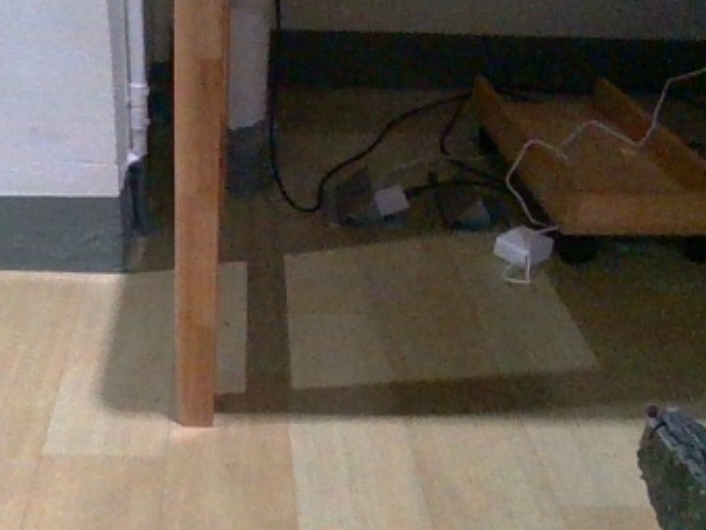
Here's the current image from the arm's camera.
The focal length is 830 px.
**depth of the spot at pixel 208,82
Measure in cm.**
approximately 65.3 cm

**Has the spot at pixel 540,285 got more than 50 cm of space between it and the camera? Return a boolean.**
true

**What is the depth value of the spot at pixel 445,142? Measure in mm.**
approximately 1486 mm

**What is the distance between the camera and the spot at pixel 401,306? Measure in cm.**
approximately 105.7 cm

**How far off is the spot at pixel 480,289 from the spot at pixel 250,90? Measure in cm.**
approximately 44.3 cm

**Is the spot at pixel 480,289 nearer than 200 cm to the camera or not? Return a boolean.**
true

